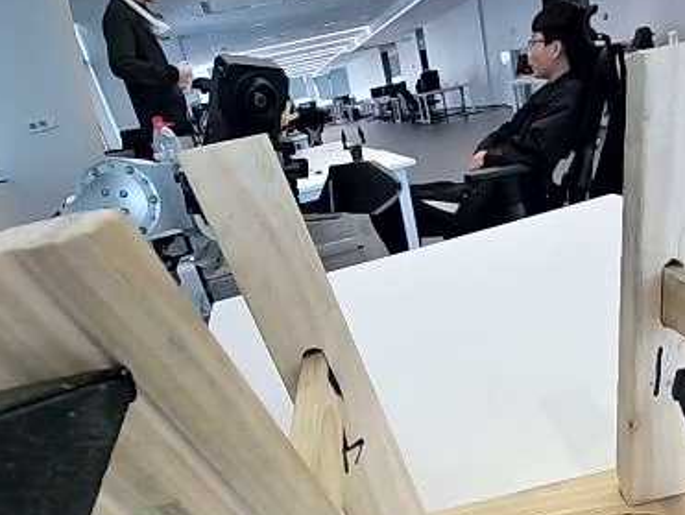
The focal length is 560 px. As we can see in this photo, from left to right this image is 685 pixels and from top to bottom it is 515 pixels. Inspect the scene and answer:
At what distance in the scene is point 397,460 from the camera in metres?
0.26

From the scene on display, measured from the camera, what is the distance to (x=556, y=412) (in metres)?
0.38

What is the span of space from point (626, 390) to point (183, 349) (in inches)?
8.78

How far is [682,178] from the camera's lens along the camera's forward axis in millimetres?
215

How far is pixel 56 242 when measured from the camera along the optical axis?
0.290ft

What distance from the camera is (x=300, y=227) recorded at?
0.749 ft

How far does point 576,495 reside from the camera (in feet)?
0.92

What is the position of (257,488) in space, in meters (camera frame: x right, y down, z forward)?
(-0.020, 0.052, 0.123)

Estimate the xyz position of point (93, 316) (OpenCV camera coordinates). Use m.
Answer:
(-0.040, 0.010, 0.093)

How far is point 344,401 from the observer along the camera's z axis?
240 millimetres

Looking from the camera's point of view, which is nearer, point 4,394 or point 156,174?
point 4,394

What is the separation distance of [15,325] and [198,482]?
4.6cm

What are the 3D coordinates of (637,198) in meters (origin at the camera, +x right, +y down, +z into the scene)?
(0.116, -0.023, 0.219)

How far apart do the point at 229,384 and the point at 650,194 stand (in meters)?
0.18

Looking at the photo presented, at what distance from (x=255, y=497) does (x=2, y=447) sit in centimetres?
6.6

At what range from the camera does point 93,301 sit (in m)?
0.09

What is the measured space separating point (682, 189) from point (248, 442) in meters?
0.19

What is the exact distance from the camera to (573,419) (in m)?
0.37

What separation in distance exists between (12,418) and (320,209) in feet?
1.04
